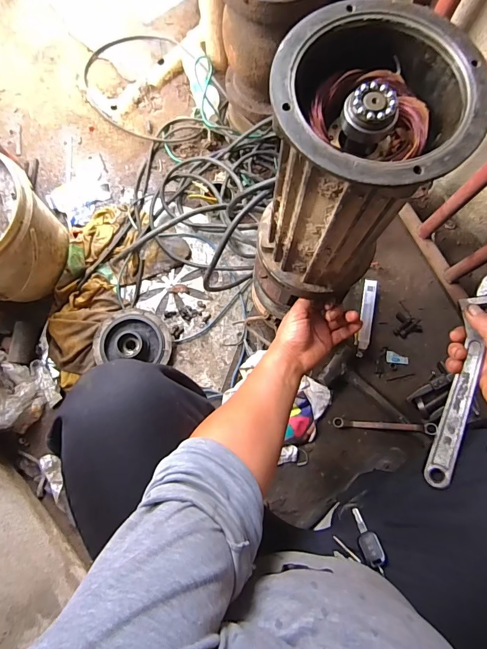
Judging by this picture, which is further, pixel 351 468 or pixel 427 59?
pixel 351 468

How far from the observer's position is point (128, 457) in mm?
370

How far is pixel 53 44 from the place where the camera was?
1.04m

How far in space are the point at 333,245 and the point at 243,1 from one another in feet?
1.79

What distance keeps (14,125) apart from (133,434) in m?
1.02

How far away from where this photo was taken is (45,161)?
96.4 centimetres

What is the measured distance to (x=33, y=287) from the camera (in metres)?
0.81

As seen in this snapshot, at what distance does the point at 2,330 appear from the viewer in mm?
862

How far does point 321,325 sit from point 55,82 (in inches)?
40.68

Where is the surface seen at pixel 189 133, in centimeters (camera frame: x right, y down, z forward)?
(-14.4, -51.2, 98.6)

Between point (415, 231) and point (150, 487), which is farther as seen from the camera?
point (415, 231)

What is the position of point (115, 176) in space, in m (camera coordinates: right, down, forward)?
(-0.334, -0.387, 0.963)

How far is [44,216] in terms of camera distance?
0.76 metres

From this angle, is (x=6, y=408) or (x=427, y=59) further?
(x=6, y=408)

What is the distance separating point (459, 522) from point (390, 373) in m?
0.43

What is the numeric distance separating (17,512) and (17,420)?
197 mm

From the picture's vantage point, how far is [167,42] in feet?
3.38

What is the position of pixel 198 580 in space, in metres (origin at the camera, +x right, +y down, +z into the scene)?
(-0.031, 0.175, 0.252)

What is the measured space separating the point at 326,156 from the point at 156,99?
93.2 centimetres

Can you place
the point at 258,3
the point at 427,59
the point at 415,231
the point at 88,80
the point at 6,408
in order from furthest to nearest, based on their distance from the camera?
the point at 88,80 > the point at 415,231 > the point at 6,408 > the point at 258,3 > the point at 427,59

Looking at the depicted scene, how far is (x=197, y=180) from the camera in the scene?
0.91 meters

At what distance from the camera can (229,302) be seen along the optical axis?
2.923 ft

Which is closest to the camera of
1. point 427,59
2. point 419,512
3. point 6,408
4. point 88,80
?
point 427,59
